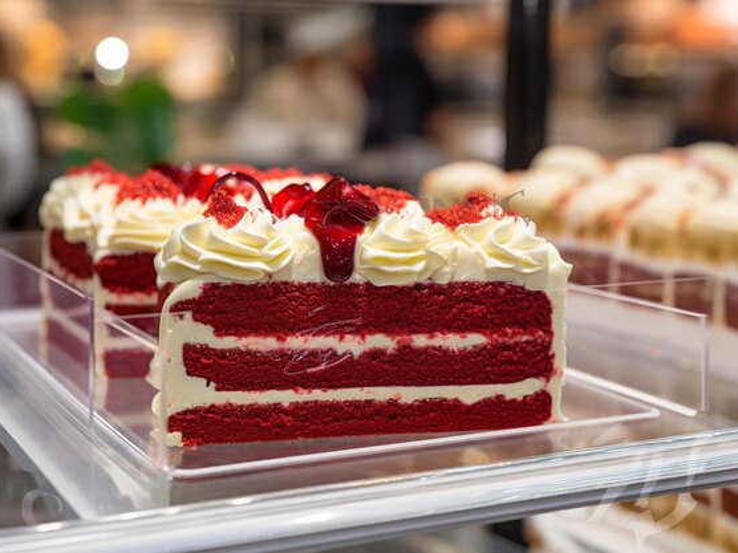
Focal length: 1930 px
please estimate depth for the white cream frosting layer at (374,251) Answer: Looks like 22.8 inches.
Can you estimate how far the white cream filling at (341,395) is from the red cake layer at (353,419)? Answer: It's about 0.3 inches.
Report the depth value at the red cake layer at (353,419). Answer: Approximately 23.2 inches.
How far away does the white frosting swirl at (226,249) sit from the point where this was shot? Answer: About 22.5 inches from the camera.
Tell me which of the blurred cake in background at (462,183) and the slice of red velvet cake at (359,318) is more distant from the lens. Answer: The blurred cake in background.
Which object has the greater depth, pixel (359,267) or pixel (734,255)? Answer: The more distant is pixel (734,255).
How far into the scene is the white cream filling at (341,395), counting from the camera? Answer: Maybe 23.2 inches.
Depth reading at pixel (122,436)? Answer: Close to 22.6 inches.
